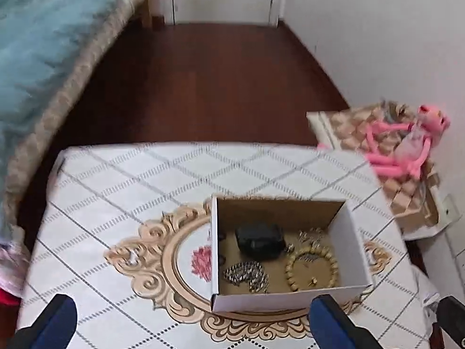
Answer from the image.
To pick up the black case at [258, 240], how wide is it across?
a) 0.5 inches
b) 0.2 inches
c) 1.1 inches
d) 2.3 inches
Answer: d
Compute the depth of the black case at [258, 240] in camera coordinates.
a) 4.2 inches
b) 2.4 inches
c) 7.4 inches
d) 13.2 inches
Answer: d
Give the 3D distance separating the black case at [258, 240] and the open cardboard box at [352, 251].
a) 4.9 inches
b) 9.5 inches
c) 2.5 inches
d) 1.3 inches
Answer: a
